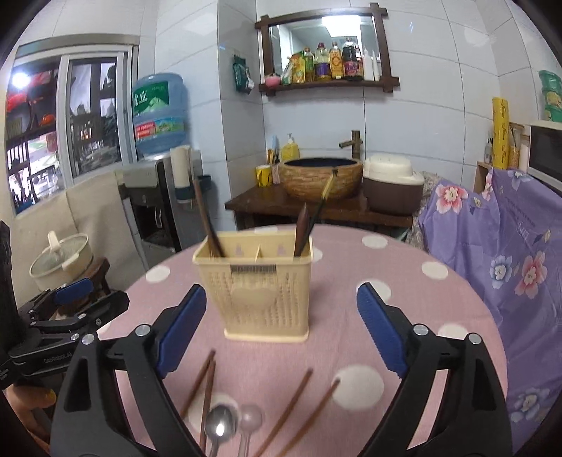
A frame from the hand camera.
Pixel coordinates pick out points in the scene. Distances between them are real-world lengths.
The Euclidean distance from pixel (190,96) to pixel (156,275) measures 86.8 cm.
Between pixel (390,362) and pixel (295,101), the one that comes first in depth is pixel (390,362).
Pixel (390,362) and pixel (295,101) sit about 126.4 cm from each other.
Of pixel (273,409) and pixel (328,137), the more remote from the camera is pixel (328,137).
